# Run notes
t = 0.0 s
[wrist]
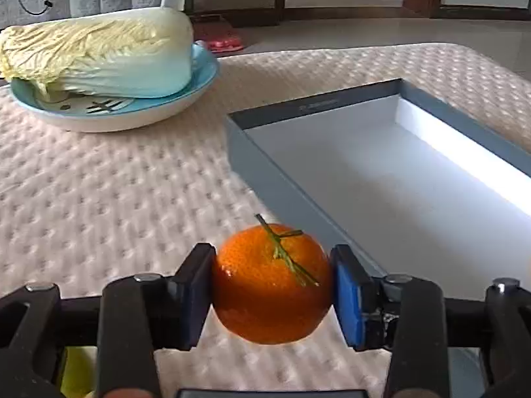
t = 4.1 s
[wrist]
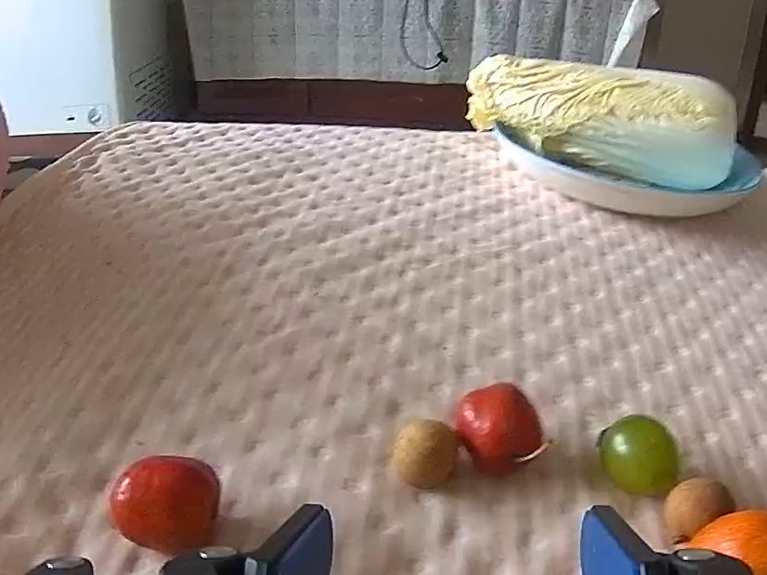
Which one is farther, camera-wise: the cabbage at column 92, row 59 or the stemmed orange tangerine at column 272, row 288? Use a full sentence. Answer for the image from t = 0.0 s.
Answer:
Comparing the stemmed orange tangerine at column 272, row 288 and the cabbage at column 92, row 59, the more distant object is the cabbage.
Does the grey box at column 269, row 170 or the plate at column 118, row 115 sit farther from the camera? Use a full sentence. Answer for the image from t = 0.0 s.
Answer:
When the grey box at column 269, row 170 and the plate at column 118, row 115 are compared by camera distance, the farther is the plate.
